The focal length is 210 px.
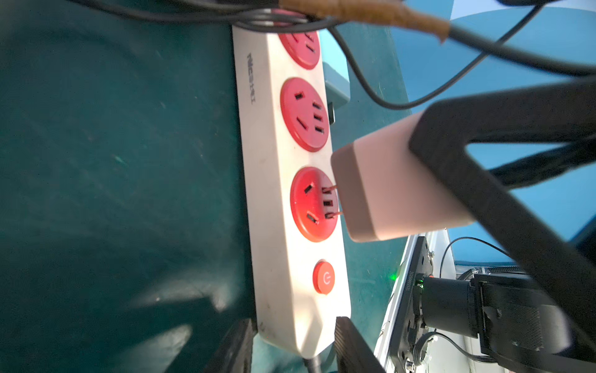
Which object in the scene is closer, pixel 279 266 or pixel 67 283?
pixel 67 283

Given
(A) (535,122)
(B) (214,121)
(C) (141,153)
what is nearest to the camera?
(A) (535,122)

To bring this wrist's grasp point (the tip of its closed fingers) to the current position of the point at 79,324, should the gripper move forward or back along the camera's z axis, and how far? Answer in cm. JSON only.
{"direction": "back", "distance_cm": 2.8}

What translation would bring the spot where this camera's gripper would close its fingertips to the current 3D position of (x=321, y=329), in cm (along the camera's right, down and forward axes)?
(1.3, 1.0, 0.7)

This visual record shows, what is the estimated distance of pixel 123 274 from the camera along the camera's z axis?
7.6 cm

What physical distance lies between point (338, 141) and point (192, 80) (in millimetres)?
125

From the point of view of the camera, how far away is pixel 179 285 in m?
0.09

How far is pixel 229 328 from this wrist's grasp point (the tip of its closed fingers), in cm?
3.5

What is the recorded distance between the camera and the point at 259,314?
10.7 cm

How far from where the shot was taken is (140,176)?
8.2cm

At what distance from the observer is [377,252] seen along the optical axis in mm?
231

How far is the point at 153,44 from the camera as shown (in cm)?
8.9

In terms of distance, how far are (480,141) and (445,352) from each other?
0.50 m

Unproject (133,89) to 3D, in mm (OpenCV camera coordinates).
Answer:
(-64, -41, 83)

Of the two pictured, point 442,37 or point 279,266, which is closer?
point 442,37

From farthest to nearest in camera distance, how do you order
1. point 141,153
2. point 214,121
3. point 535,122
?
point 214,121
point 141,153
point 535,122

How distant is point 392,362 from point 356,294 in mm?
112

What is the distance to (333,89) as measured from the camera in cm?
15.2

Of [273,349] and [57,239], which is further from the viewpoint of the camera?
[273,349]

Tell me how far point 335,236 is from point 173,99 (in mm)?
103

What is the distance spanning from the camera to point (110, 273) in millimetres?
74

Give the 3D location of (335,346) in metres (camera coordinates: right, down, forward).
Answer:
(0.018, 0.059, 0.089)

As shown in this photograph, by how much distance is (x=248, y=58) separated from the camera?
0.365 feet

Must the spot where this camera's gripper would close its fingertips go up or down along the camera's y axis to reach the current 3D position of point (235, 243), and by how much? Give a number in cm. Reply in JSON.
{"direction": "up", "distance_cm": 2.9}

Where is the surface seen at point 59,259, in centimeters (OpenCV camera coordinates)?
(-7.4, 1.8, 6.5)

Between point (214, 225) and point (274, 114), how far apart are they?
58 mm
